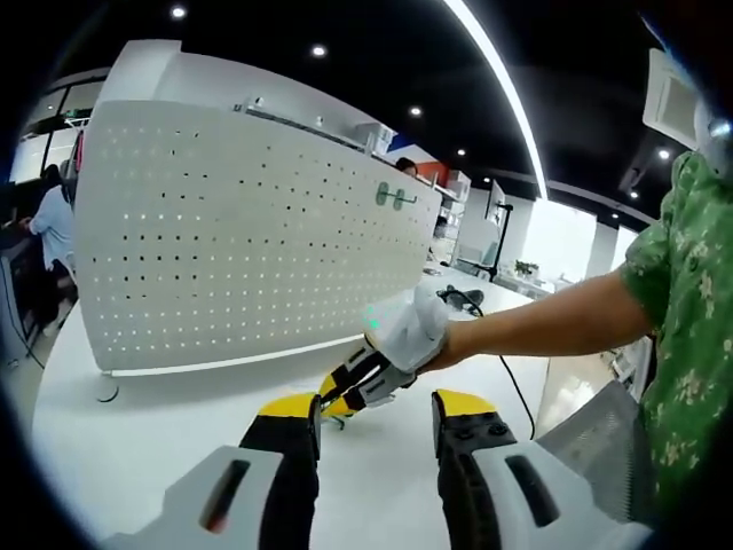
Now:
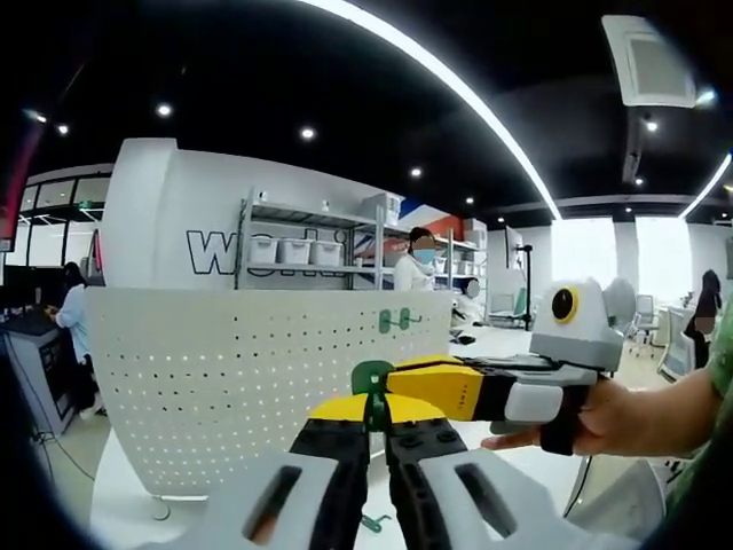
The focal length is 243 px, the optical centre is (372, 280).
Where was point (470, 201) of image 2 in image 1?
[461, 153]
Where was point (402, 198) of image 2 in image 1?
[395, 133]
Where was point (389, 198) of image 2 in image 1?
[383, 129]
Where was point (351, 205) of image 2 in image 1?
[344, 127]
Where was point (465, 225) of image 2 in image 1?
[450, 174]
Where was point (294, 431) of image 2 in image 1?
[275, 283]
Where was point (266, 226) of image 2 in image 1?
hidden
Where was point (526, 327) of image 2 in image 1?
[490, 279]
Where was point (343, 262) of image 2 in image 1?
hidden
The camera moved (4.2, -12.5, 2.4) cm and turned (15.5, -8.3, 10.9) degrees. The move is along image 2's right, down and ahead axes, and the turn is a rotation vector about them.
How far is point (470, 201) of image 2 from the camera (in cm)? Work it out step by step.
In image 1: (461, 153)
Lens distortion: too large to triangulate
Estimated depth ≈ 450.0 cm
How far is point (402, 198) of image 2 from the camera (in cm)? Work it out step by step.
In image 1: (395, 133)
Lens distortion: too large to triangulate
Estimated depth ≈ 396.5 cm
